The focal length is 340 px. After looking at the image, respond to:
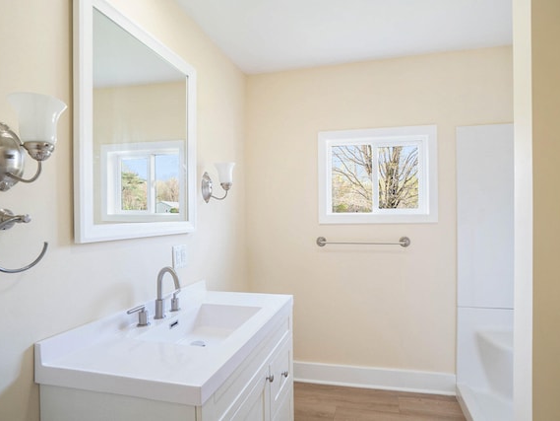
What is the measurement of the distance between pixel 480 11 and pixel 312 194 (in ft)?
5.07

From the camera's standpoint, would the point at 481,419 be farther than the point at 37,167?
Yes

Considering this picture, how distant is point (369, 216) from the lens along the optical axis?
8.32ft

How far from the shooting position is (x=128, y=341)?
126 cm

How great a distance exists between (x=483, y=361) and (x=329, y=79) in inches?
92.3

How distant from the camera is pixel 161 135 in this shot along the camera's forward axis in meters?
1.70

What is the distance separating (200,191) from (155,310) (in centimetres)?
77

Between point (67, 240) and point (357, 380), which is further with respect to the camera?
point (357, 380)

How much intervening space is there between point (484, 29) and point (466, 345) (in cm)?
211

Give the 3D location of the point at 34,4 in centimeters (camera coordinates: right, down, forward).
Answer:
(-77, -65, 107)

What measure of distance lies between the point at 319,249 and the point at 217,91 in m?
1.38

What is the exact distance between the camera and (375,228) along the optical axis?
8.30 feet

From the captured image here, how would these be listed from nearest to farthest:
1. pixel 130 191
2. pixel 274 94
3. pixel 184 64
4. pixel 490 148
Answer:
1. pixel 130 191
2. pixel 184 64
3. pixel 490 148
4. pixel 274 94

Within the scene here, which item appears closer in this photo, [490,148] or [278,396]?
[278,396]

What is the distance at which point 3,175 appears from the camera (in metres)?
0.95

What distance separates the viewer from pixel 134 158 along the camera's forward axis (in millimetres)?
1504

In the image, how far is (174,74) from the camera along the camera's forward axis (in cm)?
178

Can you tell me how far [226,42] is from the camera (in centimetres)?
226

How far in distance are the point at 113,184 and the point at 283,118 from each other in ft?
5.39

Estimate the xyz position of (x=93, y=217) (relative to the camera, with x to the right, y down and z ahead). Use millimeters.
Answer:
(-688, 25, 1259)

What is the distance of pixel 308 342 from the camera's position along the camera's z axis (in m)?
2.66

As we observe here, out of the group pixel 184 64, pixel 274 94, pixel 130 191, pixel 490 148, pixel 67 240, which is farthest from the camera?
pixel 274 94

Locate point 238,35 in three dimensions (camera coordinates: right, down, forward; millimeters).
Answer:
(-266, -1127, 2175)
